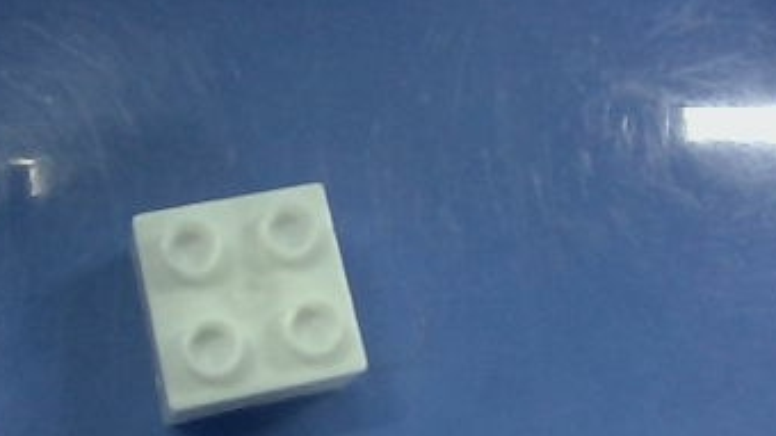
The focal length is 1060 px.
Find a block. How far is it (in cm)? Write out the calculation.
Position in the image: (243, 275)
Opposite edges: (228, 199), (268, 400)
Size in the image = √((268 − 228)² + (400 − 199)²) = 205 px
True size ≈ 3.3 cm
Depth = focal length × true size / size in the image = 1060 × 3.3 / 205 = 17.1 cm
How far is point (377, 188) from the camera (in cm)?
19.7
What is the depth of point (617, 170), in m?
0.20
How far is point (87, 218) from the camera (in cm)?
18.9
